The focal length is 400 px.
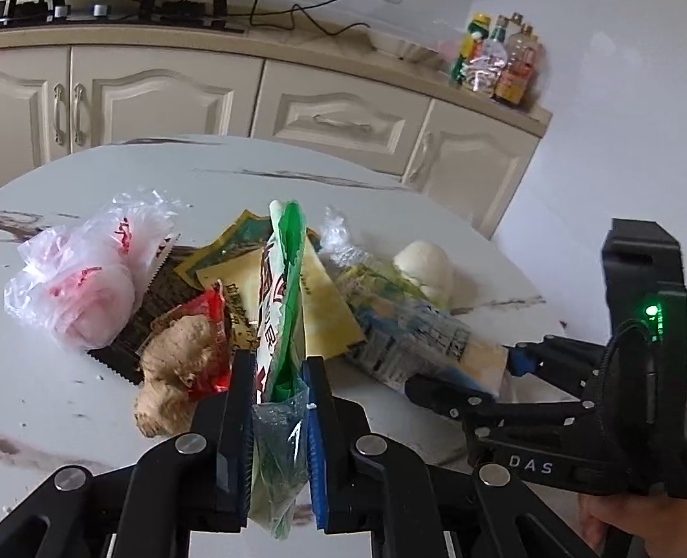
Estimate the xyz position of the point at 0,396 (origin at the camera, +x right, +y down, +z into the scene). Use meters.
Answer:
(-0.188, 0.069, 0.167)

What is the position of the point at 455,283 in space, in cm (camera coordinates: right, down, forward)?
(11.0, 0.5, 39.7)

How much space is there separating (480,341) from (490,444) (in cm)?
11.2

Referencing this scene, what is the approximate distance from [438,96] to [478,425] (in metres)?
0.88

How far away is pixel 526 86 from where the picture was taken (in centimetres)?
111.3

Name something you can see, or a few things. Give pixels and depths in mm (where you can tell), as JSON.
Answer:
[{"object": "green-and-white checked wrapper", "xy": [279, 289], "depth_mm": 127}, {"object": "carton", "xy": [418, 335]}, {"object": "red-printed plastic bag", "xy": [81, 290]}]

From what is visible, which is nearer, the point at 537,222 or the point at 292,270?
the point at 292,270

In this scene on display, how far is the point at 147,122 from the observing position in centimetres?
73.2

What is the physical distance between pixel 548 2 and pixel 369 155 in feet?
2.70

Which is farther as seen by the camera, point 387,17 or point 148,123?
point 387,17

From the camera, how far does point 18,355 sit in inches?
7.51

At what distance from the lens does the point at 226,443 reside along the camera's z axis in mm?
79

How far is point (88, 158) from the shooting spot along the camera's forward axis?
37.6 cm

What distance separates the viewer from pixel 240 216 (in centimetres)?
37.0

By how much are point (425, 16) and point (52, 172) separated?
4.548ft

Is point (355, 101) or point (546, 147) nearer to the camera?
point (355, 101)

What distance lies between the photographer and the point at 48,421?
0.565ft

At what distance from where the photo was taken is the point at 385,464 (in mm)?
75
